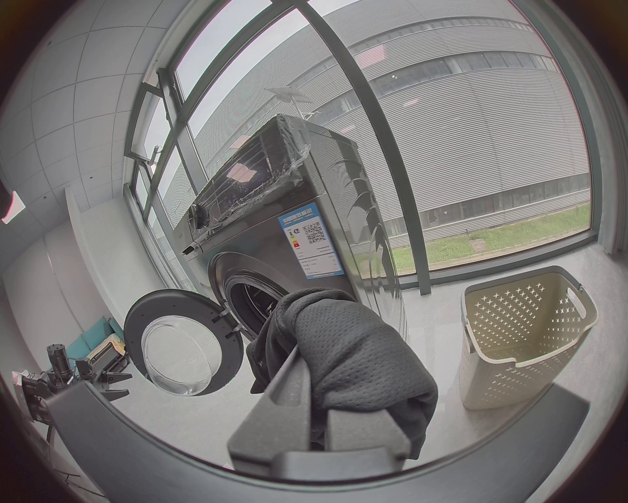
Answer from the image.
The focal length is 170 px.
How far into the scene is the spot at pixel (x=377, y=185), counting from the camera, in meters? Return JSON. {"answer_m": 0.802}
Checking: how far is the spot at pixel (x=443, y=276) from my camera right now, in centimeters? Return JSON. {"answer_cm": 81.7}
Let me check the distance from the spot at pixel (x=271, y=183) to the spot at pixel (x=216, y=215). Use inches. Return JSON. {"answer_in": 6.4}
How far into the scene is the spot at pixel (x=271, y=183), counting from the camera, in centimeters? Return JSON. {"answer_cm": 21.0}
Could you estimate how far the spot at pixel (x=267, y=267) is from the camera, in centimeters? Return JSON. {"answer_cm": 31.7}
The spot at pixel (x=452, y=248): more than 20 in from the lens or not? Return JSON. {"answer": true}
